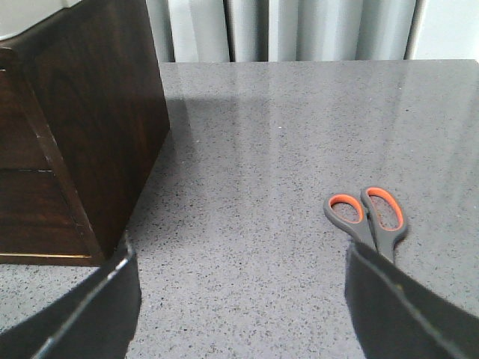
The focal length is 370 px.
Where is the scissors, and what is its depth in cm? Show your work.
Location: (367, 229)
Edges: (336, 194), (404, 235)
Apparent size = sqrt((404 - 336)^2 + (235 - 194)^2) = 79 px
Real size ≈ 7.7 cm
Depth = focal length * real size / apparent size = 370 * 7.7 / 79 = 36.1 cm
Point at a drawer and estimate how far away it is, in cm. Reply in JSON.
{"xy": [37, 224], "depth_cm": 31.1}
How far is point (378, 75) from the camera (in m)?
0.634
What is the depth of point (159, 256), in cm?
34.8
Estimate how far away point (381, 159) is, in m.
0.449
